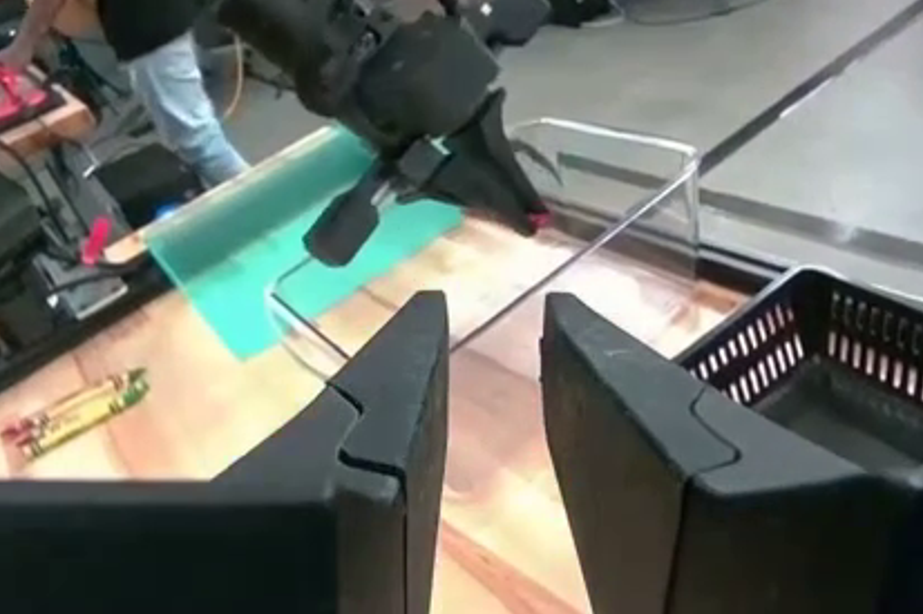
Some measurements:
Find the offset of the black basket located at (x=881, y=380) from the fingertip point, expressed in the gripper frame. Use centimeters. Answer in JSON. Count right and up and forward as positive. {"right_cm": 20.8, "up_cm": -14.7, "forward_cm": 20.9}
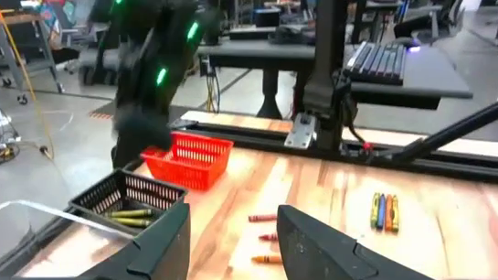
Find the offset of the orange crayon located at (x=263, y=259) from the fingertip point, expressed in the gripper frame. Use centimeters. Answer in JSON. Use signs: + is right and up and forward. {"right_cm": 6.4, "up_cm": -20.1, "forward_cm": 23.8}
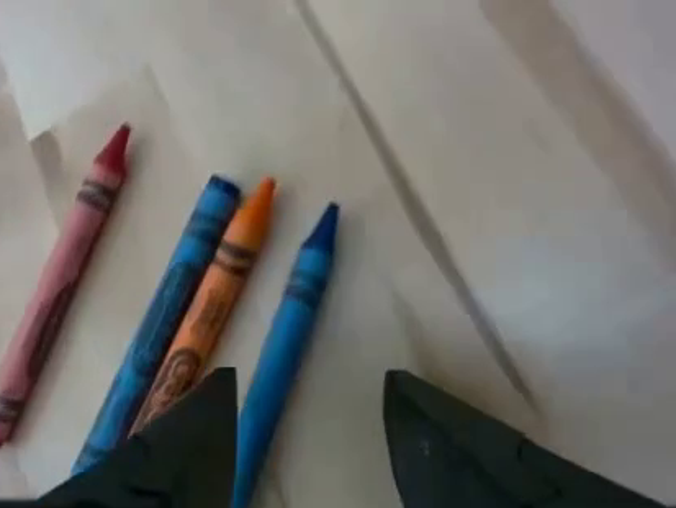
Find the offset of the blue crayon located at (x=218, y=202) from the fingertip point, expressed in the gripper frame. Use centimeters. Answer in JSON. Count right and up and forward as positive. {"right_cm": -2.1, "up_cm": 3.4, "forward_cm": 2.7}
